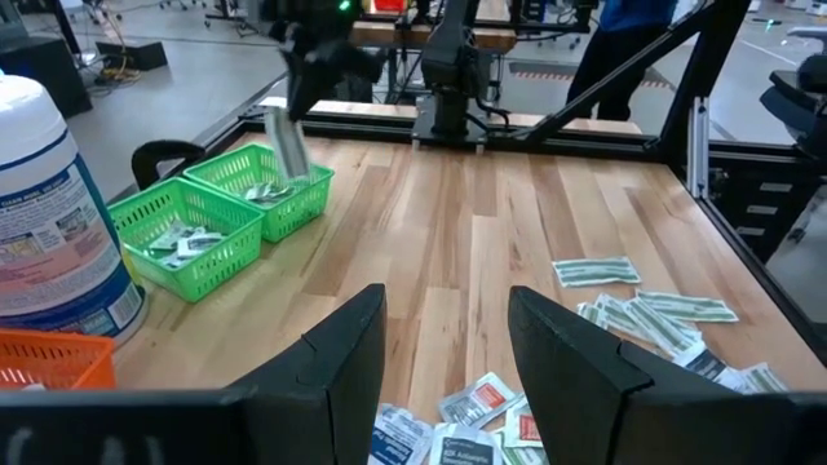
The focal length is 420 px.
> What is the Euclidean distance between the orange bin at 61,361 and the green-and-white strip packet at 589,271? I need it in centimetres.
49.1 cm
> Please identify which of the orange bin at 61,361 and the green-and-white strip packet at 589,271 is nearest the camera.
The orange bin
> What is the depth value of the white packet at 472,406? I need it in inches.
13.1 in
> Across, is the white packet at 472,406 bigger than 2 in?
No
